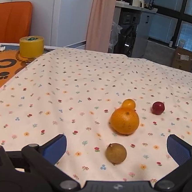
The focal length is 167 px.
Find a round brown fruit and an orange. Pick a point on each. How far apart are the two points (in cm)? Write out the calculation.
Round brown fruit: pixel (116, 153), depth ≈ 19.8 cm
Orange: pixel (124, 121), depth ≈ 23.5 cm
Difference in the image plane ≈ 3.7 cm
Depth difference = 23.5 - 19.8 = 3.7 cm
Distance = √(difference in the image plane² + depth difference²) = √(3.7² + 3.7²) = 5.2 cm
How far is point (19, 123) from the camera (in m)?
0.219
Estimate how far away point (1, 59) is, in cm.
39.9
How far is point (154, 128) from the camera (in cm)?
27.8
